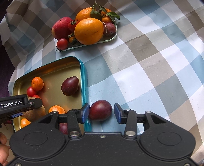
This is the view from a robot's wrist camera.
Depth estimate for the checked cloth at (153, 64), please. approximately 6.8 in
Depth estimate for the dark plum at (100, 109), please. approximately 5.1 in
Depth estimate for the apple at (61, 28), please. approximately 7.8 in
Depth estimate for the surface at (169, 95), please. approximately 5.8 in
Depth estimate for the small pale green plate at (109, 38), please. approximately 8.3 in
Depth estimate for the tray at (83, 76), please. approximately 7.0 in
